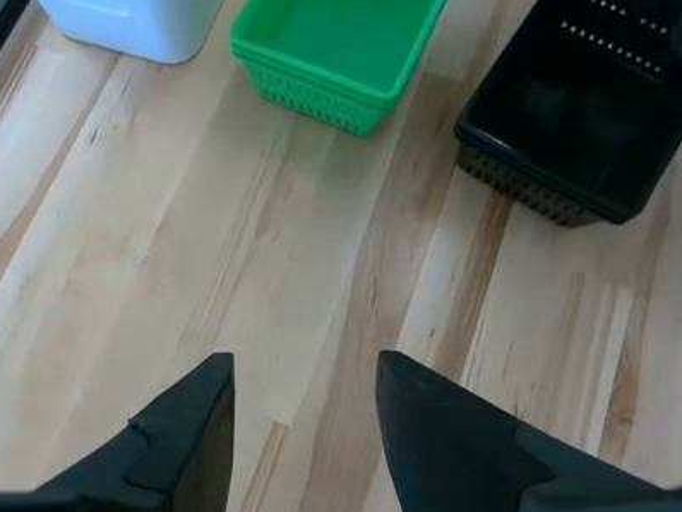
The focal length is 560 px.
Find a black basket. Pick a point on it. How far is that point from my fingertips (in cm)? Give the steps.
Where the fingertips would meet: pixel (312, 380), depth ≈ 11.0 cm
Black basket: pixel (586, 101), depth ≈ 34.8 cm
Ahead = object depth - fingertip depth = 34.8 - 11.0 = 23.8 cm
Right of the fingertips ≈ 19.6 cm
Down from the fingertips ≈ -13.4 cm
Straight-line distance = sqrt(ahead^2 + right^2 + down^2) = sqrt(23.8^2 + 19.6^2 + (-13.4)^2) = 33.6 cm
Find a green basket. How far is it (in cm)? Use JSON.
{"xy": [331, 31], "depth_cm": 42.3}
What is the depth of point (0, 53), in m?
0.435
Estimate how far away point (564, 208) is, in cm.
34.4
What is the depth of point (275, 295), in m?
0.370
